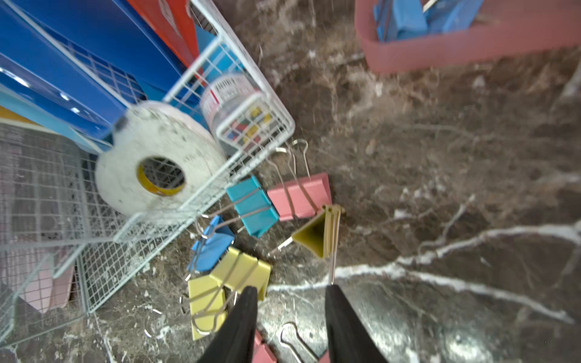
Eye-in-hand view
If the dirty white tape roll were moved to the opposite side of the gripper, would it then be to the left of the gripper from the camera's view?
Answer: no
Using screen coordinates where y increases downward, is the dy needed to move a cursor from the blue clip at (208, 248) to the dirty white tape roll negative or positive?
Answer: negative
